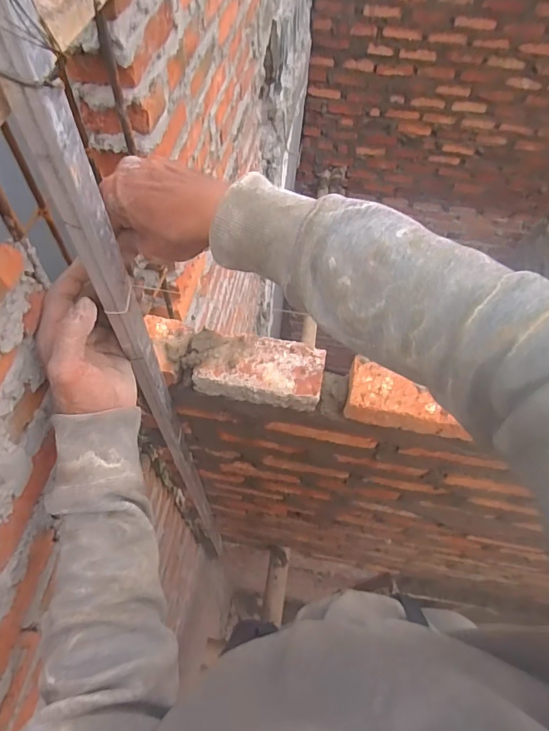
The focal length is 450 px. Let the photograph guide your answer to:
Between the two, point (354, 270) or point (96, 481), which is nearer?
point (354, 270)

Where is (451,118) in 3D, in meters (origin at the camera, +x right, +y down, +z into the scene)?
(0.919, -1.283, 2.366)

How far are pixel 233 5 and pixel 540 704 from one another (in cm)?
105.1

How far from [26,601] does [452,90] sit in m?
2.649

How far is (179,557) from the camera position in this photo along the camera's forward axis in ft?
3.999

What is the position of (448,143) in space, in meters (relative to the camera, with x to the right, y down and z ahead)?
(0.953, -1.213, 2.488)

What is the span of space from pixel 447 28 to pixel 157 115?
2060 millimetres

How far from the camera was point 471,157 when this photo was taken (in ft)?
8.307

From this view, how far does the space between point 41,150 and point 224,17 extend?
2.412 ft

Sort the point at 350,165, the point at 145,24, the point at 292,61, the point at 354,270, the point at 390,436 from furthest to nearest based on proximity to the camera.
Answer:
the point at 350,165 → the point at 292,61 → the point at 390,436 → the point at 145,24 → the point at 354,270

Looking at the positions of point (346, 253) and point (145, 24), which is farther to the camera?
point (145, 24)

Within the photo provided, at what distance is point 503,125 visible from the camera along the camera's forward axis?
236.0 centimetres

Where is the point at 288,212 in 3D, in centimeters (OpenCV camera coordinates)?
(0.9, -10.2, 30.1)

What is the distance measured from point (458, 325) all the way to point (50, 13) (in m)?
0.303

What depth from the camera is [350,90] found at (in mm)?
2383

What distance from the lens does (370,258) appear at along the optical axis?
11.10 inches

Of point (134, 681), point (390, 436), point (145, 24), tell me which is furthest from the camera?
point (390, 436)

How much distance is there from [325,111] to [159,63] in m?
2.237

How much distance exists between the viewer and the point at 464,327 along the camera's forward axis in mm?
259

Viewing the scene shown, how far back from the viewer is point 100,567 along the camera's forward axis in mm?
360

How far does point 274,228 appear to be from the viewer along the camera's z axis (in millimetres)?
304

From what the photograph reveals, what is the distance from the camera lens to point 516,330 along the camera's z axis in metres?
0.247
